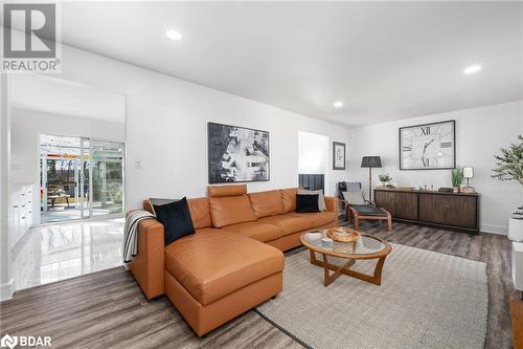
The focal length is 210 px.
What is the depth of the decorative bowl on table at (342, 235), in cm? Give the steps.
Edges: (326, 231), (358, 237)
Physical span ≈ 37.4 cm
Span in pixels = √((358 - 326)² + (237 - 231)²) = 33 px
Depth = focal length · physical span / span in pixels = 210 · 37.4 / 33 = 238.0 cm
